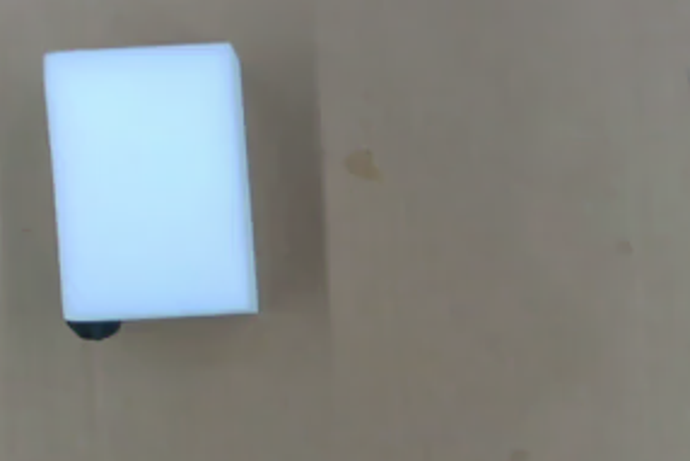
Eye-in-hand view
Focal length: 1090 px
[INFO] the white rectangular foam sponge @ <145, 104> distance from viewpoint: 0.401 metres
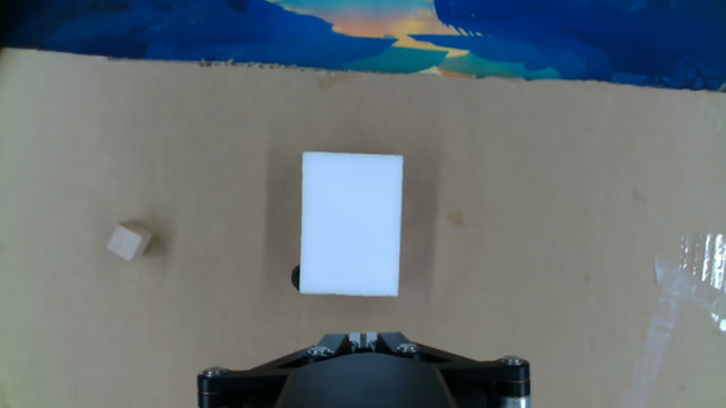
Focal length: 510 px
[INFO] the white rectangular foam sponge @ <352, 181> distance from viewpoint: 0.349 metres
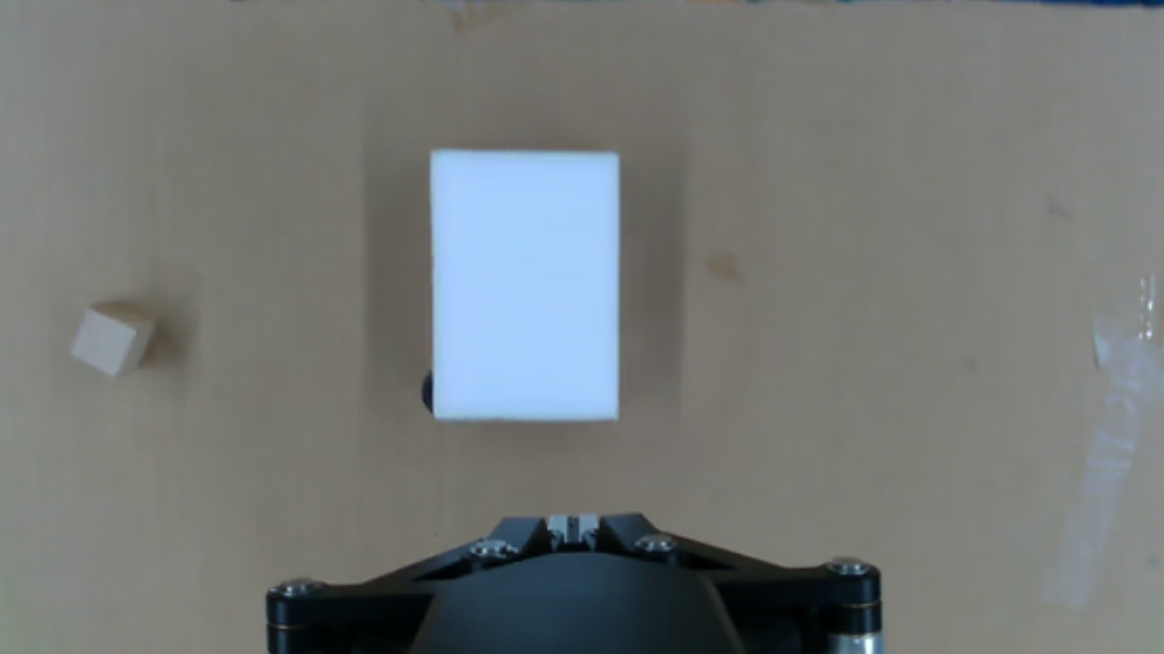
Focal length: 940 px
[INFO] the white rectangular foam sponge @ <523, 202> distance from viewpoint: 0.344 metres
